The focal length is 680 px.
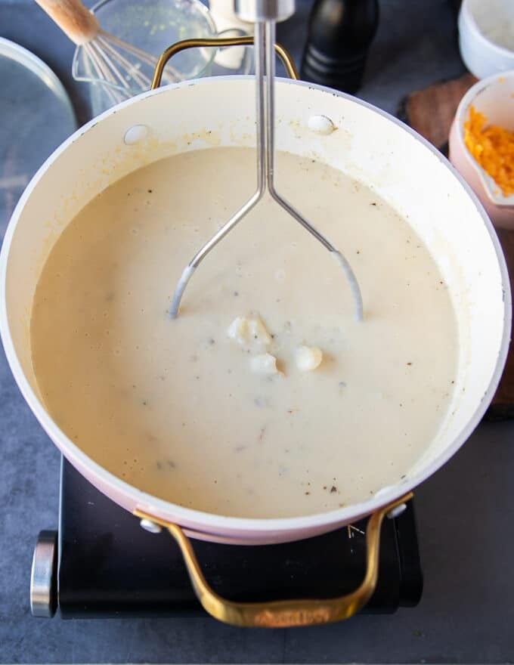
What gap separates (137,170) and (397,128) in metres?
0.28

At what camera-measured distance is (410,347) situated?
2.16 feet

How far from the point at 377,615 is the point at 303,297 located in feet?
1.08

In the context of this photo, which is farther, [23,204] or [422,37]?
[422,37]

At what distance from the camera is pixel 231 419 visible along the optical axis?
613 millimetres

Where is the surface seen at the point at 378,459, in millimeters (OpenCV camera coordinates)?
(107, 113, 604)

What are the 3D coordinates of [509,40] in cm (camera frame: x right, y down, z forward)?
(33, -38, 89)

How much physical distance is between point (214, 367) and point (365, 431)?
0.49ft

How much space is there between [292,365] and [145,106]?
282 millimetres

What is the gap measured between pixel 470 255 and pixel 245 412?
26 centimetres

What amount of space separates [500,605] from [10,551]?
0.50 metres

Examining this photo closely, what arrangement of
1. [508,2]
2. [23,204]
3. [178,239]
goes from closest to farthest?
1. [23,204]
2. [178,239]
3. [508,2]

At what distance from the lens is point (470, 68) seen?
2.94 ft

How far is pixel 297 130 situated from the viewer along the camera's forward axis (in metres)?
0.71

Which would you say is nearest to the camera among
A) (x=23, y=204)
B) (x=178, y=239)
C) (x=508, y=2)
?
(x=23, y=204)

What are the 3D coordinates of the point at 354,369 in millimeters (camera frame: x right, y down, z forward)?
(92, 35, 643)

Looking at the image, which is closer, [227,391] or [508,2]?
[227,391]

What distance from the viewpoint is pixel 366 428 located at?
62 cm

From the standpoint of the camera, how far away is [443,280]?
0.70 m

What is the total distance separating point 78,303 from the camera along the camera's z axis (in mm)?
662

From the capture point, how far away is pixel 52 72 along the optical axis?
88cm

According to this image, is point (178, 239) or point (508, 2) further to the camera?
point (508, 2)

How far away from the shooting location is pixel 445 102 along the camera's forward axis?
874 mm
